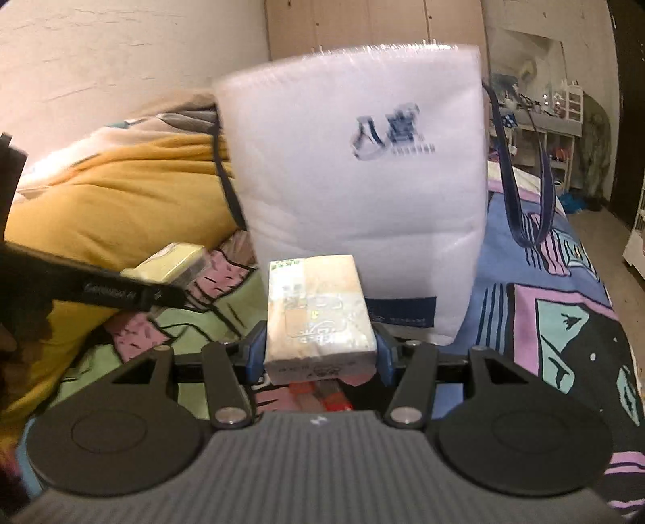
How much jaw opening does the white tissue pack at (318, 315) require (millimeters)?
Around 43 millimeters, I'd say.
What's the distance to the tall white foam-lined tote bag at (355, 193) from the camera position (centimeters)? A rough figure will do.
25 centimeters or so.
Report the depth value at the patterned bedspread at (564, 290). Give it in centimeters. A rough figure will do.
The depth is 33 centimeters.
